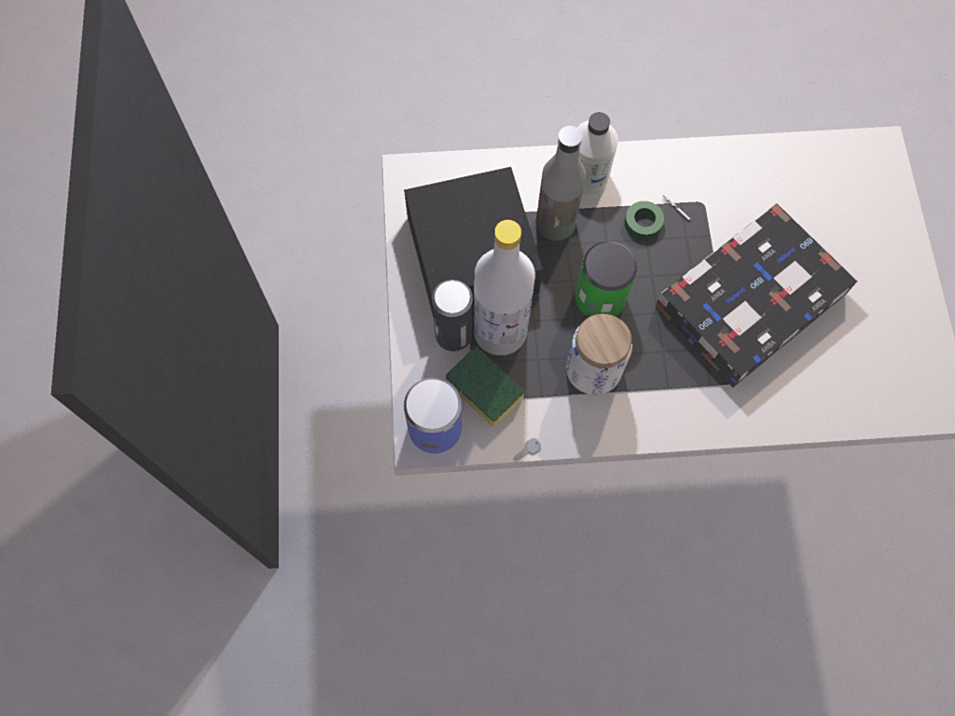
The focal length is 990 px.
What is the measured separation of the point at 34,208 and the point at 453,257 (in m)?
1.321

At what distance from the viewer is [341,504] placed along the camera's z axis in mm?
2009

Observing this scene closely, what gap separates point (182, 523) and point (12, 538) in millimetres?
337

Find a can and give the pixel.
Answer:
(433, 415)

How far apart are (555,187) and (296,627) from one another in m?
1.060

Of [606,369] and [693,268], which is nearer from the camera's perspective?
[606,369]

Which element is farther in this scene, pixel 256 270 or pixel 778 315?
pixel 256 270

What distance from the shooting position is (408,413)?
1.260 meters

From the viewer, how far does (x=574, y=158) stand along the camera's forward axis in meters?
1.289

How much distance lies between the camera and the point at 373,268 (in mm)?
2195

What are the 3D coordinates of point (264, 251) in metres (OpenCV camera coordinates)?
(-0.476, -0.238, 2.208)

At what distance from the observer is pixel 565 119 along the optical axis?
2.336 m

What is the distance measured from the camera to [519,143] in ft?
7.586

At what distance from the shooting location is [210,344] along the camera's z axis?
4.948ft

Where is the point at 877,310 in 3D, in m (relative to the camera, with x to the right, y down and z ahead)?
(0.580, -0.068, 1.435)

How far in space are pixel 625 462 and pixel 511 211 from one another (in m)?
0.818

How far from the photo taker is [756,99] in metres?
2.360
